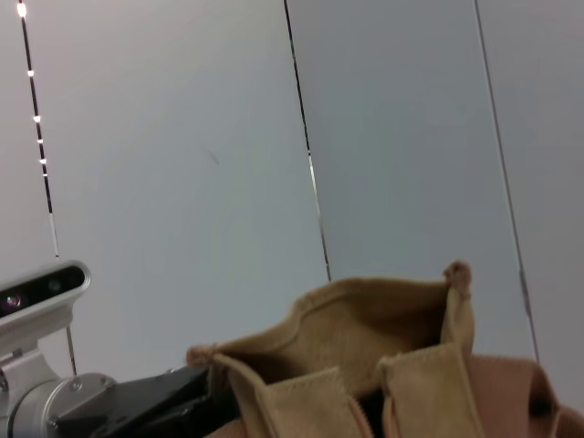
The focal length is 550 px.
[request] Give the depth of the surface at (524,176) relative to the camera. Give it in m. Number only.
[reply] 0.539
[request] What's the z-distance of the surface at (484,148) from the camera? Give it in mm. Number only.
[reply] 575
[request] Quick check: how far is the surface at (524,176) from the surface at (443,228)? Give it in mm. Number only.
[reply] 123
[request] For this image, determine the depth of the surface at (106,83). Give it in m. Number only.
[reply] 0.761
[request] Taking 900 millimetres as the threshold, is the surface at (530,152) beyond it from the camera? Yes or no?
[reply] No.
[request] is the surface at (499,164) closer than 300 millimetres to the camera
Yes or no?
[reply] No.
